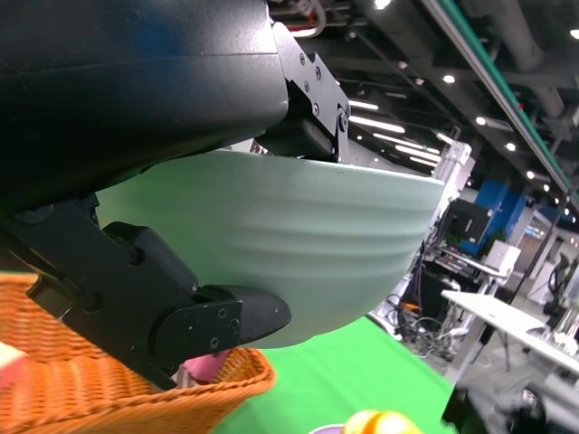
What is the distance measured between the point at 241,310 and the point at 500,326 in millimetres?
1496

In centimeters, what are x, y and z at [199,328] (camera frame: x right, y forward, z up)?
(-2.2, 8.1, -2.5)

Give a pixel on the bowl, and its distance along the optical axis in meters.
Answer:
(289,245), 0.100 meters

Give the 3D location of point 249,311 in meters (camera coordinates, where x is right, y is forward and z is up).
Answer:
(-0.012, 0.094, -0.025)

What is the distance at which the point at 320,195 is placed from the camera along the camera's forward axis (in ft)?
0.318

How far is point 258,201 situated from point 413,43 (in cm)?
489.2

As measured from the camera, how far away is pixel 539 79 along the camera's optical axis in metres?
4.032

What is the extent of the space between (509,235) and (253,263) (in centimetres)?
649.1

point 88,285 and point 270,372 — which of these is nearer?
point 88,285

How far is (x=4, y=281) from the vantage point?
1.071ft

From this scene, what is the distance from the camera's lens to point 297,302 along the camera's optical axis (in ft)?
0.363

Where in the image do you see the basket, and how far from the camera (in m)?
(109, 389), 0.343 m

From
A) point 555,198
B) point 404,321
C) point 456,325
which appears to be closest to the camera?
point 404,321

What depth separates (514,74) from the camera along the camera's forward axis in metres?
4.175

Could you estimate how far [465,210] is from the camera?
3.228m

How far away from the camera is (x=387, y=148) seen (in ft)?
19.076

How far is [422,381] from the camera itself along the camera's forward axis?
0.633m

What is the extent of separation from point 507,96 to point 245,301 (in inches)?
210.60

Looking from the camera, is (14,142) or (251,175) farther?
(251,175)
